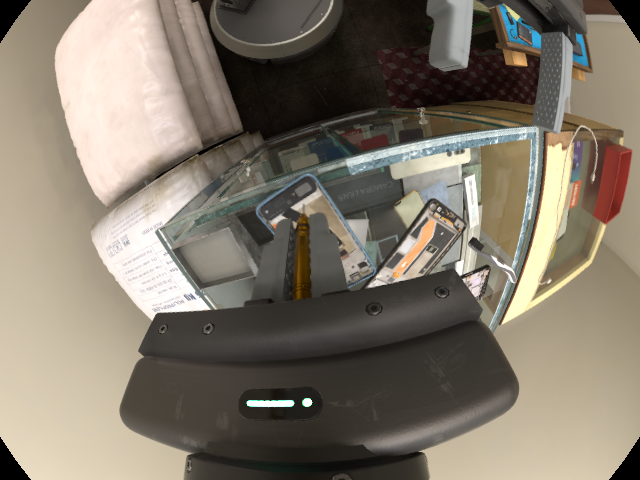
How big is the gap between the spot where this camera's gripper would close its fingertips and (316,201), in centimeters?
8.0

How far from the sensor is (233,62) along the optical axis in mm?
809

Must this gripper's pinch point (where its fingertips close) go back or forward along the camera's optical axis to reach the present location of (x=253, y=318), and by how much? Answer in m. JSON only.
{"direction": "back", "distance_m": 0.089}

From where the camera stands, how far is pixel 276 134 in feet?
3.388

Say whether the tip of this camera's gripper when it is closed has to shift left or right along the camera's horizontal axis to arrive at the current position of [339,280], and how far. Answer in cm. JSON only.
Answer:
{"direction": "right", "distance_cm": 1.9}

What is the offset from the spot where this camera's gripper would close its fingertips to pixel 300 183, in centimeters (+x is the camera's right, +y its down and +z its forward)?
(-0.8, -4.6, 5.9)

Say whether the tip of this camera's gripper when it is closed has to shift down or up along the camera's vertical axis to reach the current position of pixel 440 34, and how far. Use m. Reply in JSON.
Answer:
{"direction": "up", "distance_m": 0.083}

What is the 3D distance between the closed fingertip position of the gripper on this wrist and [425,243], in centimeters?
17.9

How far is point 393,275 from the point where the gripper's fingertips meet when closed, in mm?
178

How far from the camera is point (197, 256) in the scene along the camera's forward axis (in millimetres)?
256

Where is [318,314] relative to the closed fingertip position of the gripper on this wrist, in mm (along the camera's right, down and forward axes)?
(11, 28, -91)

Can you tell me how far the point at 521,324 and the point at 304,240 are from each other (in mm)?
1305

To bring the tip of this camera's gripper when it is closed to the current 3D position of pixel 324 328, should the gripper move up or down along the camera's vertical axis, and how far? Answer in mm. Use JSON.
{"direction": "down", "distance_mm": 31}

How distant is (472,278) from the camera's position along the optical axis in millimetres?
303

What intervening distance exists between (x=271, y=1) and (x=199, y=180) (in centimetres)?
79.1

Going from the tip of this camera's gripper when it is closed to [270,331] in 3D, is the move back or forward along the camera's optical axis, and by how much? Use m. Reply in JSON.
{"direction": "back", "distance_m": 0.094}

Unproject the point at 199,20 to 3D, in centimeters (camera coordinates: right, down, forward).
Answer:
(-55.1, -100.3, 57.4)

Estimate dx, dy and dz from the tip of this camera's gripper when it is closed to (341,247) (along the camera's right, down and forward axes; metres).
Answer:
(0.035, 0.016, 0.104)

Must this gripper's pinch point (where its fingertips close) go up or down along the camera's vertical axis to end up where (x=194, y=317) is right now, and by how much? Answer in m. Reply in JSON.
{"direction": "down", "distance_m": 0.034}

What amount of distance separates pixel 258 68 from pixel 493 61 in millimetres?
1370
